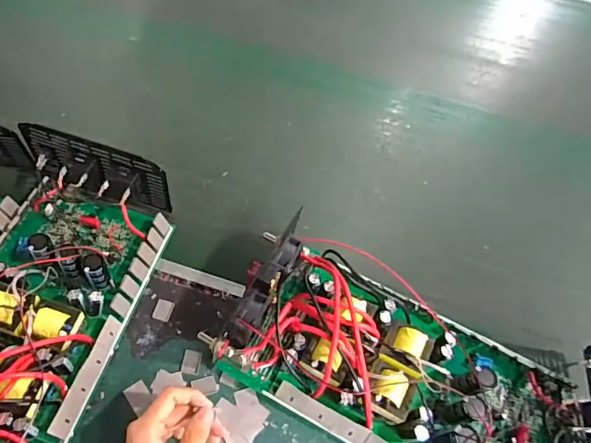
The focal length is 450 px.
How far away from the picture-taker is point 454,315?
554 millimetres

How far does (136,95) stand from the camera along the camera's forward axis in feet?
2.317

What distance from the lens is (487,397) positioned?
0.487 m

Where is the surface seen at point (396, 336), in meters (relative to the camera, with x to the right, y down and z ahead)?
(0.100, 0.122, 0.478)

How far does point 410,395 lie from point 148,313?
0.284 metres

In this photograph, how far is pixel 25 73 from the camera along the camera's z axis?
0.664 metres

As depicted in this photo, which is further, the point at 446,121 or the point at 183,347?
the point at 446,121

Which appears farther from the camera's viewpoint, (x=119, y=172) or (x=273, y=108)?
(x=273, y=108)

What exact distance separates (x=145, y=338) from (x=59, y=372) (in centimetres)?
9.4

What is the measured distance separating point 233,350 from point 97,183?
249mm

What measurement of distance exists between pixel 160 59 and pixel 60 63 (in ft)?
0.511

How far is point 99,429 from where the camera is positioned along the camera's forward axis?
400 mm

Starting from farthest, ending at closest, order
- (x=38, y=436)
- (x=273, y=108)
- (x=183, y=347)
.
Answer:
(x=273, y=108) > (x=183, y=347) > (x=38, y=436)

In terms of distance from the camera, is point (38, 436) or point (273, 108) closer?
point (38, 436)

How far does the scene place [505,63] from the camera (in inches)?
34.46

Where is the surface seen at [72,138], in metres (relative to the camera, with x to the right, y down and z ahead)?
(-0.261, -0.095, 0.503)

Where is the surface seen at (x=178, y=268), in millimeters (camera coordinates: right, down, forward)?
(-140, 57, 513)

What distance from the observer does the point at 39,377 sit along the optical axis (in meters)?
0.380

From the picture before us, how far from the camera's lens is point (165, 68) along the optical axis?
27.92 inches

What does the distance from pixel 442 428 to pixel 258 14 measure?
2.848ft

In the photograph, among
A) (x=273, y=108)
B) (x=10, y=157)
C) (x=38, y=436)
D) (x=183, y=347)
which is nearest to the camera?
(x=38, y=436)

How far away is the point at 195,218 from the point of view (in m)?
0.576

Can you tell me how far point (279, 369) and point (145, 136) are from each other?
437 millimetres
